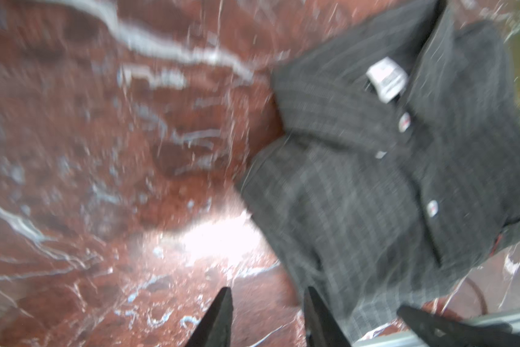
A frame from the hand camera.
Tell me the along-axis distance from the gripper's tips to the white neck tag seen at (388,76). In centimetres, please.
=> 12.0
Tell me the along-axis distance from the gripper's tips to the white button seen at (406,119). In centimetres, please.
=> 10.5
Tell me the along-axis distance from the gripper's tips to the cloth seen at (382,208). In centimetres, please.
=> 7.2
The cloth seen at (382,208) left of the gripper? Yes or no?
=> No
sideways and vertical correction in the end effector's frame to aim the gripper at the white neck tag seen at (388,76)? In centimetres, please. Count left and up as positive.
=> -9.9, 8.5
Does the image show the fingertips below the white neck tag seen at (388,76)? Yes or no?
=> Yes
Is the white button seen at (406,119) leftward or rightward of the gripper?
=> right
